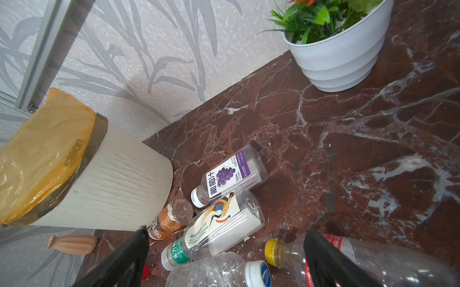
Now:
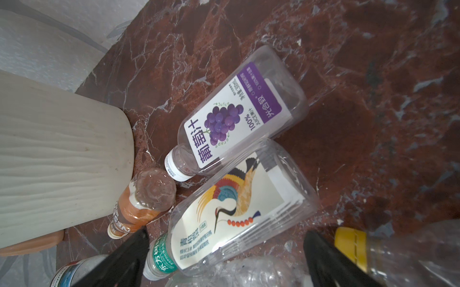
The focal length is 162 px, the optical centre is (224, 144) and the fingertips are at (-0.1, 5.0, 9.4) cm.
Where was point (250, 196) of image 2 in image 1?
[228, 208]
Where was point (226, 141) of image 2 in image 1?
[225, 185]
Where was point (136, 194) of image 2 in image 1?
[172, 211]
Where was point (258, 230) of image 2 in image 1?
[228, 224]
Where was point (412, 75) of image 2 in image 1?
[310, 168]
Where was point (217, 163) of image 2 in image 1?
[218, 196]
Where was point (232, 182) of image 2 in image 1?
[222, 202]
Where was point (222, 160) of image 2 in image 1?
[221, 195]
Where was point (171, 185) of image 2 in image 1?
[190, 211]
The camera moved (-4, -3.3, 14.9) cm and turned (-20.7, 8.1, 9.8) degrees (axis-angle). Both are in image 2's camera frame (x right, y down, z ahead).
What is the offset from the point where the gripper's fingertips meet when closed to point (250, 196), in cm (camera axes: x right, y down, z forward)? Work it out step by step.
Same point in image 1: (228, 208)
Lens distortion: small
Corrected for the turn = (228, 208) rotated by (20.7, -8.1, -9.8) degrees = (211, 147)
Disparity in y = 147 − 196 = -49 px
Pixels from centre = 147 − 144 = 3 px
Depth = (focal length × move down − pixels from centre × move ahead) / disparity = (162 × (-3.3) − 3 × 14.9) / (-49) = (-534.6 − 44.7) / (-49) = -579.3 / (-49) = 11.8 cm
Right of the camera ≈ 1.9 cm
Down from the camera ≈ 3.5 cm
Offset = (right, down, depth) − fingertips = (1.9, 3.5, 11.8) − (-0.1, 5.0, 9.4) = (2.0, -1.5, 2.4) cm
Between the fingers? no
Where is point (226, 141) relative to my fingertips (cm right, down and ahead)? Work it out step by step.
Same point in image 1: (225, 185)
Lens distortion: small
Corrected for the turn = (225, 185) rotated by (20.7, -8.1, -9.8) degrees = (204, 127)
Disparity in x = 204 − 226 = -22 px
Pixels from centre = 204 − 224 = -20 px
Depth = (focal length × move right − pixels from centre × move ahead) / disparity = (162 × (-4) − (-20) × 14.9) / (-22) = (-648 − (-298)) / (-22) = -350 / (-22) = 15.9 cm
Right of the camera = (x − centre x) × depth / focal length = (226 − 224) × 15.9 / 162 = 0.2 cm
Down from the camera = (y − centre y) × depth / focal length = (141 − 144) × 15.9 / 162 = -0.3 cm
Offset = (right, down, depth) − fingertips = (0.2, -0.3, 15.9) − (-0.1, 5.0, 9.4) = (0.3, -5.3, 6.5) cm
Between the fingers? no
